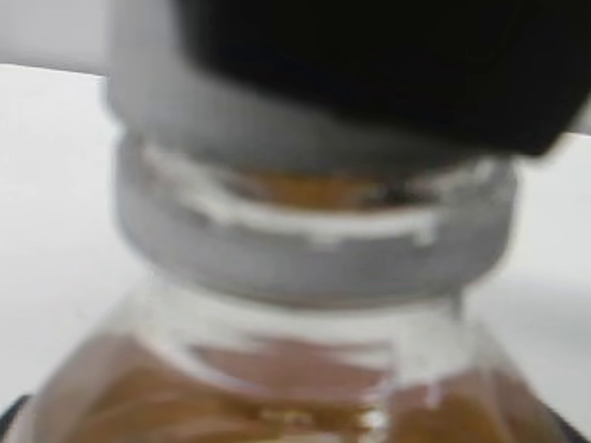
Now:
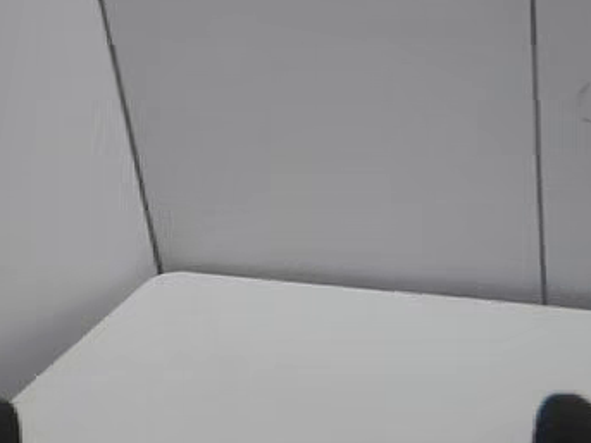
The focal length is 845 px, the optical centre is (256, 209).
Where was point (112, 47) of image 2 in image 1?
out of view
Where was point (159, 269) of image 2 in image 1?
out of view
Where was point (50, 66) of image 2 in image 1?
out of view
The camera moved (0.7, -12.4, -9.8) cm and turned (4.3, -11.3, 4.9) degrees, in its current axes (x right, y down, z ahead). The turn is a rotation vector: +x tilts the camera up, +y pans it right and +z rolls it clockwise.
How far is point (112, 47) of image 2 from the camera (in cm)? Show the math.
Same point in image 1: out of view, so can't triangulate
Estimated depth ≈ 80.0 cm
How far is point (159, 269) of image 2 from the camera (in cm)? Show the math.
Same point in image 1: out of view, so can't triangulate
Estimated depth ≈ 88.6 cm
